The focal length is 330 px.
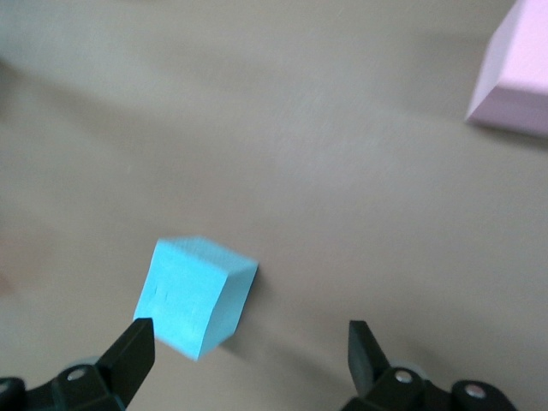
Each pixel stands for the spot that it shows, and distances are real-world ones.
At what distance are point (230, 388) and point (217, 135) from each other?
0.218 meters

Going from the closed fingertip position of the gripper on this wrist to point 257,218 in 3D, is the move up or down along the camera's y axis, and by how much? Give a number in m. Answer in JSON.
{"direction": "up", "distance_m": 0.050}

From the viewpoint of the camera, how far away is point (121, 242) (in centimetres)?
31.8

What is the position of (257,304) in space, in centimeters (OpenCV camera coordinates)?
(-1.6, 8.1, 27.6)

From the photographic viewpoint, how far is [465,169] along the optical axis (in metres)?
0.238

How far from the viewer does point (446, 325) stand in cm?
23.5

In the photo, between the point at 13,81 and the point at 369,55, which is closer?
the point at 369,55

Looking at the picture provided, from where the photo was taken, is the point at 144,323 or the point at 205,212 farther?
the point at 205,212

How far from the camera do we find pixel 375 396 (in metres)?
0.094

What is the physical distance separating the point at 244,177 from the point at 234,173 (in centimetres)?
1.1

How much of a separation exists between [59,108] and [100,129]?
6.2 centimetres

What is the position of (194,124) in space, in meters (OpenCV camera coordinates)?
(-0.074, -0.075, 0.302)

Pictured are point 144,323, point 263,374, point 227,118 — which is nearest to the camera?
point 144,323

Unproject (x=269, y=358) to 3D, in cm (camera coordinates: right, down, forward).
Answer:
(-0.6, 12.4, 27.1)

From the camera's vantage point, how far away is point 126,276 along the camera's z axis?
315 mm

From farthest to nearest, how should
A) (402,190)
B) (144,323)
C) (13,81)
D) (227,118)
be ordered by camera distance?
(13,81), (227,118), (402,190), (144,323)

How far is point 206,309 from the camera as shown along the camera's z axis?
0.225 m

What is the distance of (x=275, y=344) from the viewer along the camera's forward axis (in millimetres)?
270

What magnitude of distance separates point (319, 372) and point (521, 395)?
5.32 inches

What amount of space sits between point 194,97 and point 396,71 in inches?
6.90

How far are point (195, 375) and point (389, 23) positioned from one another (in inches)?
13.17

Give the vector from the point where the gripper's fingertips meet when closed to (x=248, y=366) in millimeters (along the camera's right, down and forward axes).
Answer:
(-12, 73, 112)

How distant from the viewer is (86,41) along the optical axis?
34.4 centimetres

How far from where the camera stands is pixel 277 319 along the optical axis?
0.889ft

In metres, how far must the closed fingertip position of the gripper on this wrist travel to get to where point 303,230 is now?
0.117

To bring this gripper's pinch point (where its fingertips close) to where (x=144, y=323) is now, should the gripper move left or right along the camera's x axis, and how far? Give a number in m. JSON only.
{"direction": "left", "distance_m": 0.046}

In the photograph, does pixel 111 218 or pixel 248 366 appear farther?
pixel 111 218
